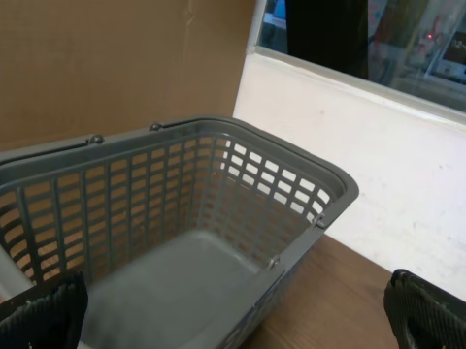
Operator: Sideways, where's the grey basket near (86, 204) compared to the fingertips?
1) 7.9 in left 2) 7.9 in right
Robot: 1)
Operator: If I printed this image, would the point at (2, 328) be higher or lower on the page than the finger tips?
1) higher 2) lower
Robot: 2)
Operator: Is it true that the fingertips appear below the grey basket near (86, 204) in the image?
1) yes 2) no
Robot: 1)
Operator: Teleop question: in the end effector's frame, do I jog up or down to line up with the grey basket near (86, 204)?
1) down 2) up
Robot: 1)
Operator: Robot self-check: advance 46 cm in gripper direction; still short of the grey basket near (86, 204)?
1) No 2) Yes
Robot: 1)
